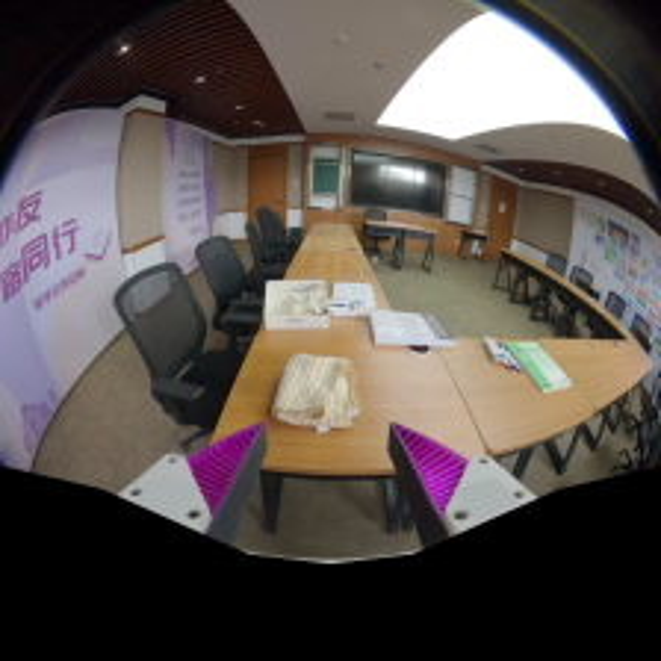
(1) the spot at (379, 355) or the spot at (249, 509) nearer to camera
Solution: spot at (379, 355)
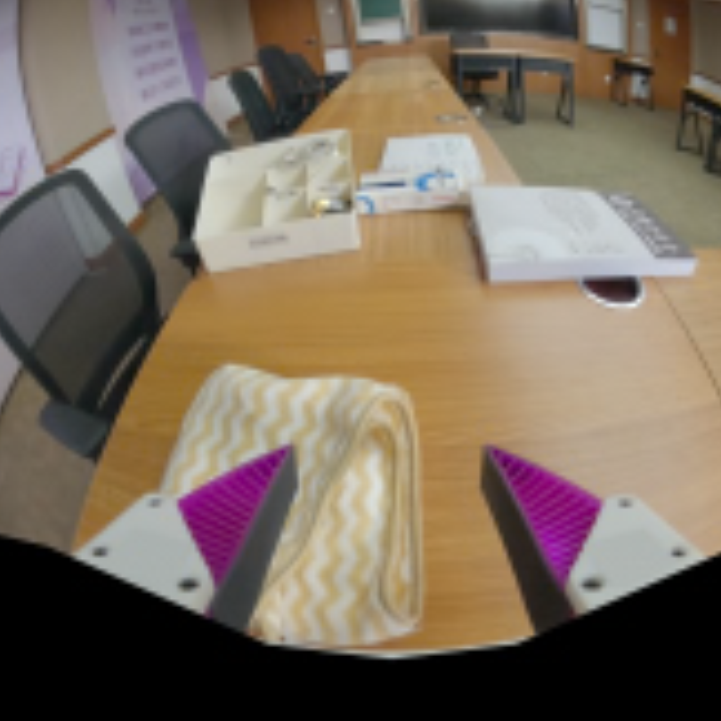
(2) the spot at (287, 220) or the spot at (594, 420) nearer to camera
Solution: spot at (594, 420)
